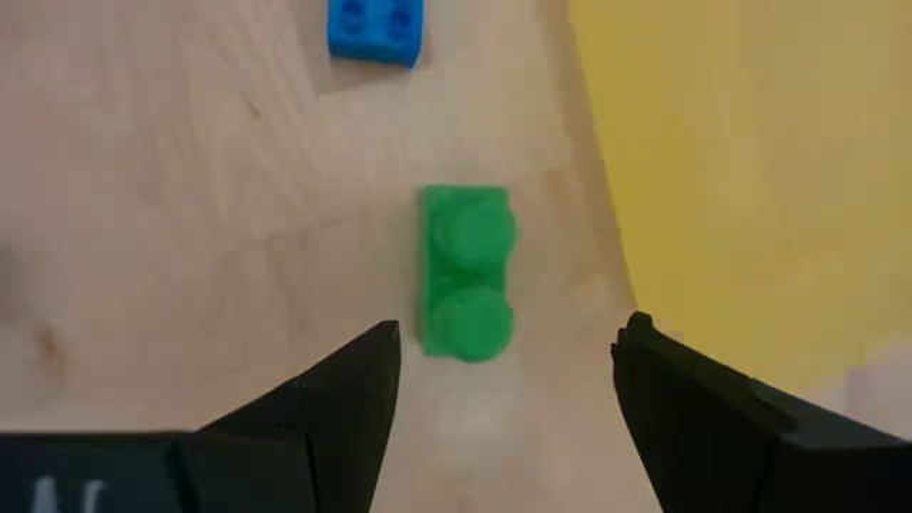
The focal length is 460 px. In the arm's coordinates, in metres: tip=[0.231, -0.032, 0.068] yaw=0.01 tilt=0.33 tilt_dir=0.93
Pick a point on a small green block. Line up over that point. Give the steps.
Small green block: pixel (465, 271)
Going straight down, the gripper lands at: (464, 303)
Gap right in the picture ≈ 0.003 m
Gap up in the picture ≈ 0.009 m
Picture right, in the arm's axes = (cos(yaw), sin(yaw)) = (cos(0.01), sin(0.01)) = (1.000, 0.010)
Picture up, in the arm's axes = (-sin(yaw), cos(yaw)) = (-0.010, 1.000)
Move = gap right * picture right + gap up * picture up = 0.003 * (1.000, 0.010) + 0.009 * (-0.010, 1.000) = (0.003, 0.009) m
Target = tip + move = (0.231, -0.032) + (0.003, 0.009) = (0.234, -0.023) m
Distance to move = sqrt(0.003^2 + 0.009^2) = 0.009 m
Lined up before moving (within 0.02 m)? 0.009 < 0.02, so yes
